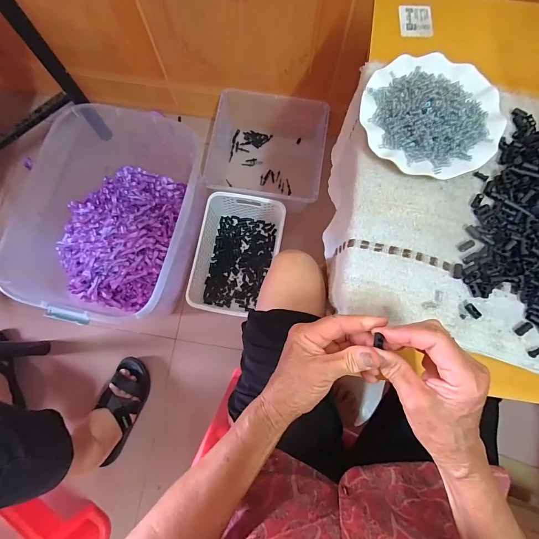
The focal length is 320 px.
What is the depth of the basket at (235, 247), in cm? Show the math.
Opposite edges: (250, 195), (222, 313)
Physical size ≈ 32.6 cm
Size in the image = sqrt((250 - 222)^2 + (313 - 195)^2) = 121 px
Distance from the camera = focal length * physical size / size in the image = 320 * 32.6 / 121 = 86.2 cm
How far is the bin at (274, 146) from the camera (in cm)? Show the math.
Opposite edges: (210, 138), (323, 155)
Physical size ≈ 33.2 cm
Size in the image = sqrt((323 - 210)^2 + (155 - 138)^2) = 114 px
Distance from the camera = focal length * physical size / size in the image = 320 * 33.2 / 114 = 93.2 cm
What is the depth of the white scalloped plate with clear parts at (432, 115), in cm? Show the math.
Opposite edges: (358, 117), (506, 118)
Physical size ≈ 19.4 cm
Size in the image = sqrt((506 - 358)^2 + (118 - 117)^2) = 148 px
Distance from the camera = focal length * physical size / size in the image = 320 * 19.4 / 148 = 41.9 cm
